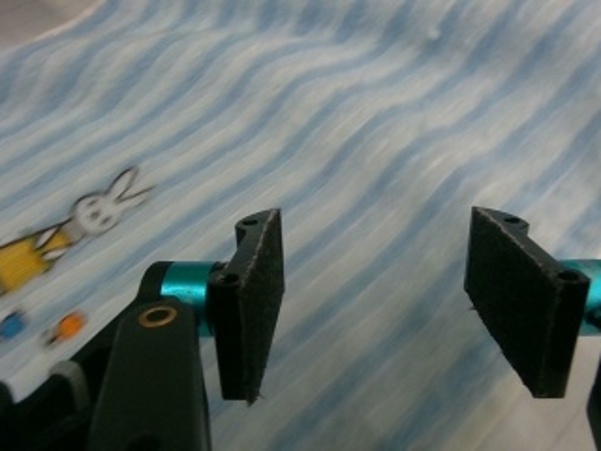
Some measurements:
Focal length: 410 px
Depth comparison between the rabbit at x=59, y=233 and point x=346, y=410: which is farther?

the rabbit at x=59, y=233

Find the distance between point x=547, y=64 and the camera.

16.8 centimetres

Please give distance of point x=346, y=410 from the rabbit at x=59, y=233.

11.3 centimetres

